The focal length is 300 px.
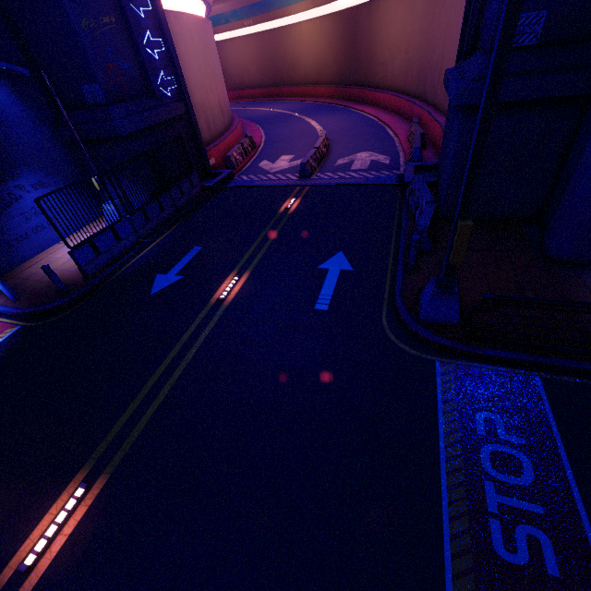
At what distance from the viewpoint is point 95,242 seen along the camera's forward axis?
10.6 meters

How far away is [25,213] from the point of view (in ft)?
39.3

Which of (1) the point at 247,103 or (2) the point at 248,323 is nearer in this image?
(2) the point at 248,323

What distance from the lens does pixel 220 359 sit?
710cm

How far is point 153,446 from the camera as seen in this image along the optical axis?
223 inches

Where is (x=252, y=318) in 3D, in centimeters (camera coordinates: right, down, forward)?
(-117, 62, 806)

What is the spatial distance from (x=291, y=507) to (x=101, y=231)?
10982 millimetres

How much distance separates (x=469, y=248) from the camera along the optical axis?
8.87 m

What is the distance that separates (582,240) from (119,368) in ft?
38.9

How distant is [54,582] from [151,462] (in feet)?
5.92

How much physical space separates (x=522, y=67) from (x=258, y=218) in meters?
9.47

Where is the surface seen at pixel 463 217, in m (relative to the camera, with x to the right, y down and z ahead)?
(3.10, -1.44, 5.47)

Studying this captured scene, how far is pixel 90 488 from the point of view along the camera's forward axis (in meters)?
5.24

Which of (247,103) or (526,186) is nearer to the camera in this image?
(526,186)

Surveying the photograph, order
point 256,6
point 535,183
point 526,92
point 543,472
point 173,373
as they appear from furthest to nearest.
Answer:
1. point 256,6
2. point 535,183
3. point 526,92
4. point 173,373
5. point 543,472

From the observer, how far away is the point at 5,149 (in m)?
11.2

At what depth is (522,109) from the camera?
312 inches

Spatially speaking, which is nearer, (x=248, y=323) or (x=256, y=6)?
(x=248, y=323)

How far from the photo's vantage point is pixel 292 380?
20.9 feet

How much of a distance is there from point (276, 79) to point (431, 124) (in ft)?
116

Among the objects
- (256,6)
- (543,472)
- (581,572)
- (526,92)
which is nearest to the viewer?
(581,572)

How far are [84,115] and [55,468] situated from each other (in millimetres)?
13288

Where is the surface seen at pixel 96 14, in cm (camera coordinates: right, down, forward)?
(-740, -1045, 1098)
